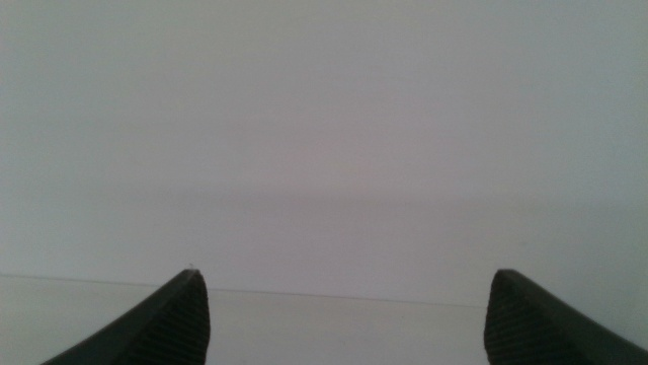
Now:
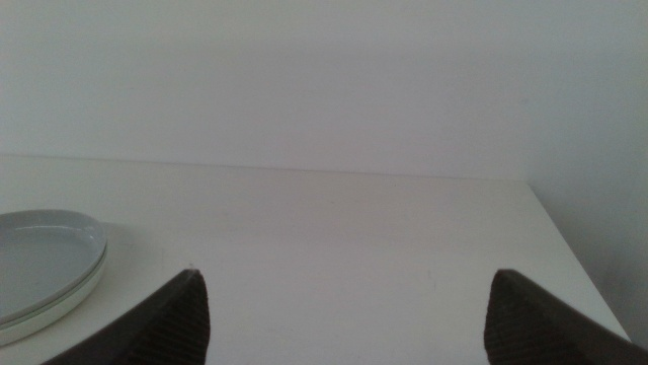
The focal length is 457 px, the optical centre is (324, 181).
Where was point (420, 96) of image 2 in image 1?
[425, 237]
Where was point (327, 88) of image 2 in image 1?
[337, 229]
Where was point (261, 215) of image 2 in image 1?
out of view
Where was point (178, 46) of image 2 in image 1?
[198, 195]
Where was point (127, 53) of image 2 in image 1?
[149, 200]
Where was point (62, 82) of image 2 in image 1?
[87, 223]
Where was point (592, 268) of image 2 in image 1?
out of view
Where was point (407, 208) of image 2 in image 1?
[415, 352]
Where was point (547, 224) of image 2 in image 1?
out of view
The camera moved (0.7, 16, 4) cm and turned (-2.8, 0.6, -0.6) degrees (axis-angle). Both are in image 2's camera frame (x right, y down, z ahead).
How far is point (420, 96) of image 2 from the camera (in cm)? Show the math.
Same point in image 1: (425, 237)
Lens distortion: small
With the camera's turn undone = (425, 237) rotated by (2.8, -0.6, 0.6) degrees = (419, 215)
Shift in y = 215 - 96 = 119 px
Pixels from centre = 215 - 181 = 34 px
Depth = (focal length · move down - pixels from centre · move ahead) / shift = (457 · 16 - 34 · 4) / 119 = (7312 - 136) / 119 = 7176 / 119 = 60.3 cm
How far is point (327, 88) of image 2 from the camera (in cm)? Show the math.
Same point in image 1: (337, 229)
Lens distortion: small
With the camera's turn undone = (337, 229) rotated by (2.8, -0.6, 0.6) degrees = (332, 207)
Shift in y = 207 - 88 = 119 px
Pixels from centre = 207 - 181 = 26 px
Depth = (focal length · move down - pixels from centre · move ahead) / shift = (457 · 16 - 26 · 4) / 119 = (7312 - 104) / 119 = 7208 / 119 = 60.6 cm
